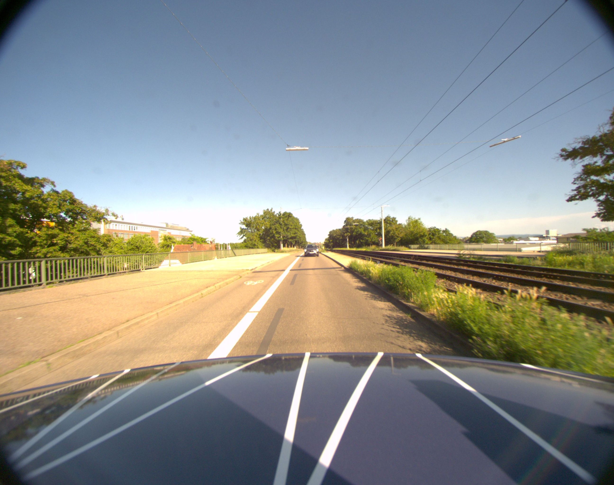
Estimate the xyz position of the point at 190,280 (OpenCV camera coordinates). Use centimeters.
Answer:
(-522, 159, 955)

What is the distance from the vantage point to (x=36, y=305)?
5.78 m

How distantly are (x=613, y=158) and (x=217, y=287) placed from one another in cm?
2211

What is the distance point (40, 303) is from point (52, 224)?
684 cm

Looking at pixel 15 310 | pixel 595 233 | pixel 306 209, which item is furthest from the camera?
pixel 595 233

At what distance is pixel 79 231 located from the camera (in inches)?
467

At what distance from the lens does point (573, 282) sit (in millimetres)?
6971

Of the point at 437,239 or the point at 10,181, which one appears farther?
the point at 437,239

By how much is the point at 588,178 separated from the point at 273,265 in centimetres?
2152

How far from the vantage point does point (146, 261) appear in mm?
12459

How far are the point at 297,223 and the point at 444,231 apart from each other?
36.1m

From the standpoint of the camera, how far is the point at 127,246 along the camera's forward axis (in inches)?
2711

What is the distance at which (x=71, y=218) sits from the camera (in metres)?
12.8

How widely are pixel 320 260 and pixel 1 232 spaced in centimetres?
1783

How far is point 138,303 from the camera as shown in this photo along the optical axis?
237 inches

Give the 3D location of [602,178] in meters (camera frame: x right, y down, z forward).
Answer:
(19.34, -4.39, 14.19)

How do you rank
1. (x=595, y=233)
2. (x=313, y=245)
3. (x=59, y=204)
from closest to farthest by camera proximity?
(x=59, y=204) < (x=313, y=245) < (x=595, y=233)

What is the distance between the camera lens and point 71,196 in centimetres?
1143

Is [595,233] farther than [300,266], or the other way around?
[595,233]

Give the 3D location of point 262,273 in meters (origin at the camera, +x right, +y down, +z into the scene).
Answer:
(-2.68, 1.69, 12.59)

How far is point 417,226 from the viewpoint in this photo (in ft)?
165

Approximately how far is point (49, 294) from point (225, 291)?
5336mm

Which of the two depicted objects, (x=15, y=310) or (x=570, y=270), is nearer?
(x=15, y=310)
